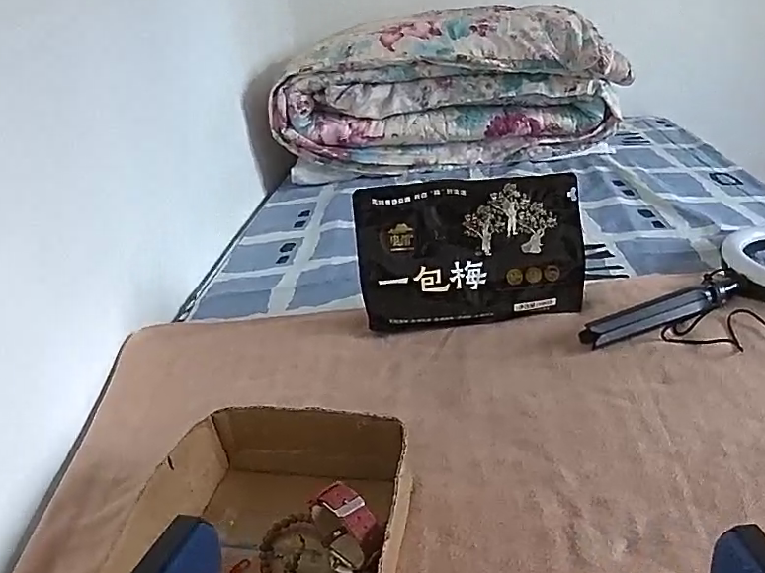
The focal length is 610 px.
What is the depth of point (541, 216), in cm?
62.5
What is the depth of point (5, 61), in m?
0.409
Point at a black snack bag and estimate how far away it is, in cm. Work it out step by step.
Pixel: (470, 255)
Edges: (357, 262), (583, 239)
Apparent span = sqrt((583 - 357)^2 + (262 - 239)^2) = 227 px
Actual span ≈ 23.8 cm
Distance = focal length * actual span / apparent span = 610 * 23.8 / 227 = 64.0 cm
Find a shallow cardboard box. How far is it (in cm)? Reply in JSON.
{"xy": [182, 482], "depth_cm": 41.5}
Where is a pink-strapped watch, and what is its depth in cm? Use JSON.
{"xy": [350, 512], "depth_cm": 35.2}
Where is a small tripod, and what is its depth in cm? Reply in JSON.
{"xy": [662, 312], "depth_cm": 61.5}
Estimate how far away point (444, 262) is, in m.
0.626
